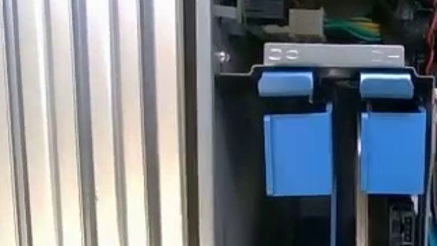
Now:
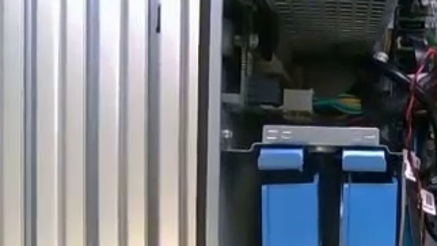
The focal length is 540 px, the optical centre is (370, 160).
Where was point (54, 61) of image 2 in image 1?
out of view
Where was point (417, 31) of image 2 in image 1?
out of view
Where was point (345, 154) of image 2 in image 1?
[363, 77]
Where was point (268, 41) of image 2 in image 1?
out of view
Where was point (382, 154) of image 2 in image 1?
[407, 77]
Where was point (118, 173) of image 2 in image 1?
[112, 114]
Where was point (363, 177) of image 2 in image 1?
[384, 105]
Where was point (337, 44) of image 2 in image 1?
out of view
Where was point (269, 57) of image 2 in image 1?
out of view
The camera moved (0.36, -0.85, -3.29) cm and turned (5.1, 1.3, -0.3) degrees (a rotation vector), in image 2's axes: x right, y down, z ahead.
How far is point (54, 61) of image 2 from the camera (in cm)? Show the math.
Match in image 1: out of view, so can't triangulate
Estimated depth ≈ 34.9 cm
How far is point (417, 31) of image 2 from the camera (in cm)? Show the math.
Match in image 1: out of view, so can't triangulate
Estimated depth ≈ 33.7 cm
